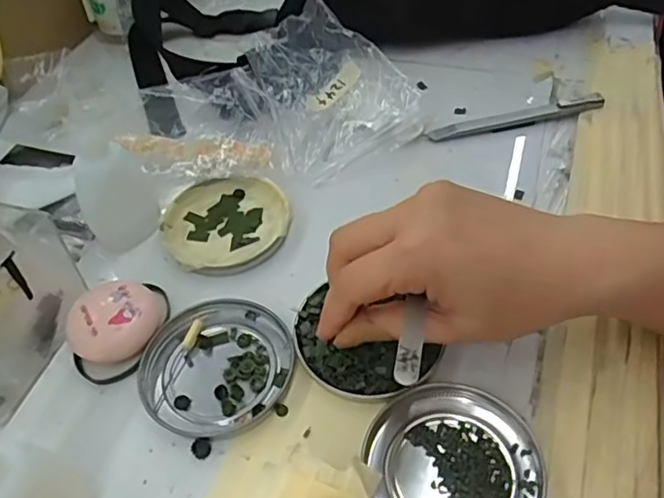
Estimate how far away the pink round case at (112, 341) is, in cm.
33.1
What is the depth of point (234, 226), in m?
0.38
